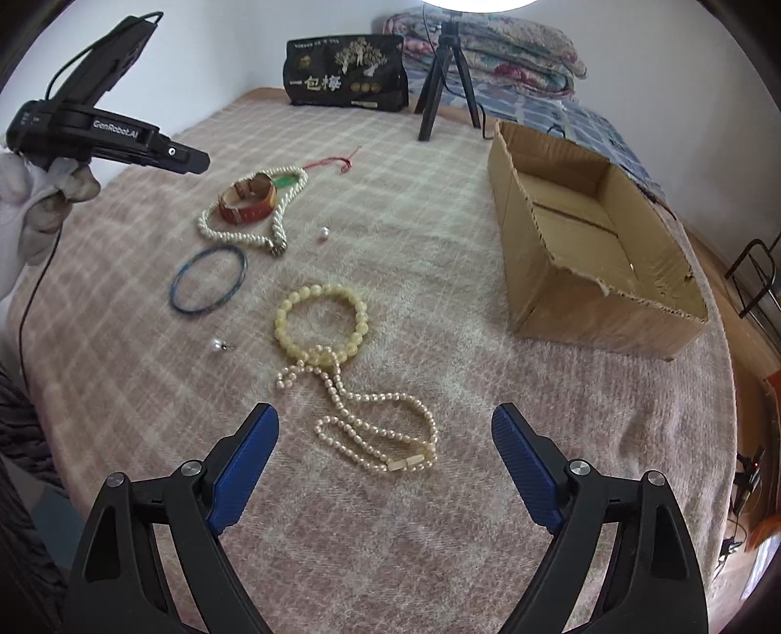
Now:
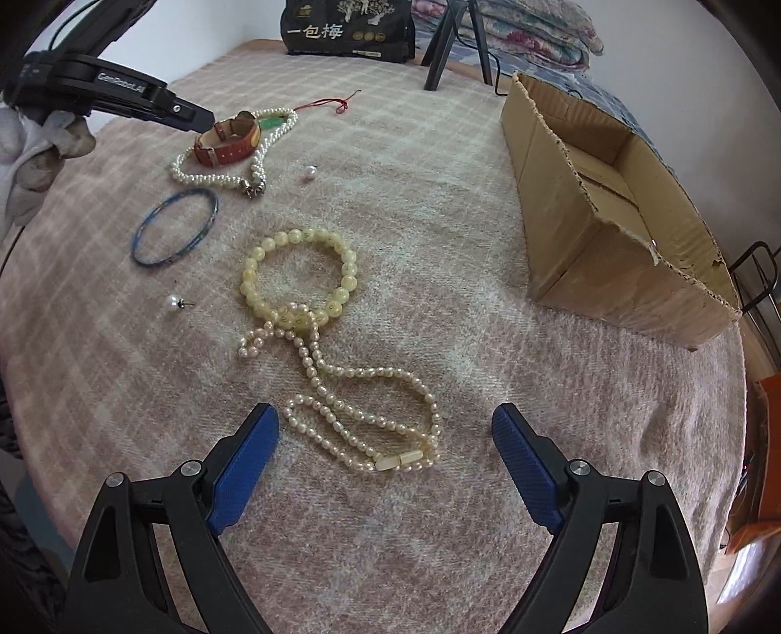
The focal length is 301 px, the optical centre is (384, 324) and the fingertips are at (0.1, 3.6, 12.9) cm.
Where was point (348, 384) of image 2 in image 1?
[364, 406]
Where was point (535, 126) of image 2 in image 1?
[511, 181]
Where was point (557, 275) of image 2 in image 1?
[528, 312]
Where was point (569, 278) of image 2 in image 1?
[538, 313]
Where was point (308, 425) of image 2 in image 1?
[334, 439]
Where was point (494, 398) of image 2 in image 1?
[480, 413]
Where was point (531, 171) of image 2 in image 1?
[509, 221]
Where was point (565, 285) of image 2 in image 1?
[536, 319]
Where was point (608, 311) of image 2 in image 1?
[578, 336]
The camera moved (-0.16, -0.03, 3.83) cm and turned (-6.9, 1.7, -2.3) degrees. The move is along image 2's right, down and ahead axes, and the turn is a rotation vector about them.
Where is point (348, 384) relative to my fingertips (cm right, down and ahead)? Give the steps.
Match in image 1: (364, 406)
Lens distortion: too large to triangulate
Depth by eye ≈ 12.3 cm
Right of the camera = (x - centre x) · depth / focal length = (348 - 384) · 12.3 / 301 = -1.5 cm
Down from the camera = (y - centre y) · depth / focal length = (384 - 324) · 12.3 / 301 = 2.5 cm
From the fingertips = (right, down, depth) - fingertips = (-1.5, 2.5, 12.3) - (0.1, 3.6, 12.9) = (-1.6, -1.1, -0.6) cm
Between the fingers? maybe
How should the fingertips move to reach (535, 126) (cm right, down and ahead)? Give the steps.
Match in image 1: (511, 181)
Lens distortion: too large to triangulate
Depth by eye ≈ 14.1 cm
Right of the camera ≈ 9.5 cm
Down from the camera ≈ -12.5 cm
From the fingertips = (right, down, depth) - fingertips = (9.5, -12.5, 14.1) - (0.1, 3.6, 12.9) = (9.4, -16.1, 1.2) cm
Between the fingers? no
